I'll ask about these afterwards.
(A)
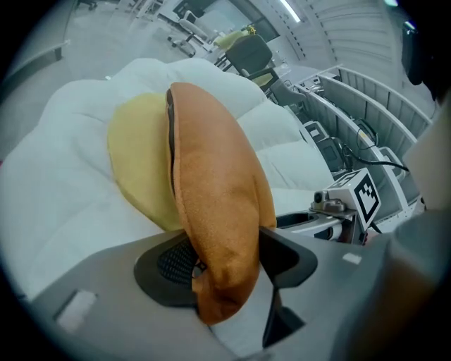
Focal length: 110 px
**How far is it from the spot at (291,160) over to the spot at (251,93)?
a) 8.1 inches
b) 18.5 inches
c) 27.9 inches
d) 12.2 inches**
d)

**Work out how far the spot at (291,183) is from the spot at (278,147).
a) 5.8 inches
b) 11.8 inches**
a)

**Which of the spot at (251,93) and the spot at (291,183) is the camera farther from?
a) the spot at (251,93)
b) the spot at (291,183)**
a)

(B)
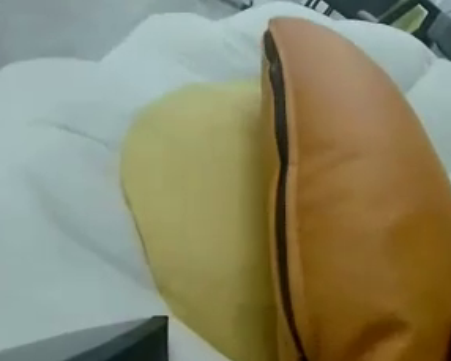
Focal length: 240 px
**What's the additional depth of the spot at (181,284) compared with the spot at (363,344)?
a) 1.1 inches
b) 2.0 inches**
b)

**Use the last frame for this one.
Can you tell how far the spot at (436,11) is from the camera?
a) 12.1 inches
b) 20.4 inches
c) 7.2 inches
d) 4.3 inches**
b)

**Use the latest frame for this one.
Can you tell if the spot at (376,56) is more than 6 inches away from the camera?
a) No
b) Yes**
b)

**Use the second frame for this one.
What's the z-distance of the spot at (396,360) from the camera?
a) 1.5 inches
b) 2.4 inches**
b)

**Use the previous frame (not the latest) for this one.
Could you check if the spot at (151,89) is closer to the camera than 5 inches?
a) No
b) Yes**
a)

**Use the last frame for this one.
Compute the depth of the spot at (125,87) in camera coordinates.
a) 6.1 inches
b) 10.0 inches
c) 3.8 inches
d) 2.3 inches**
b)

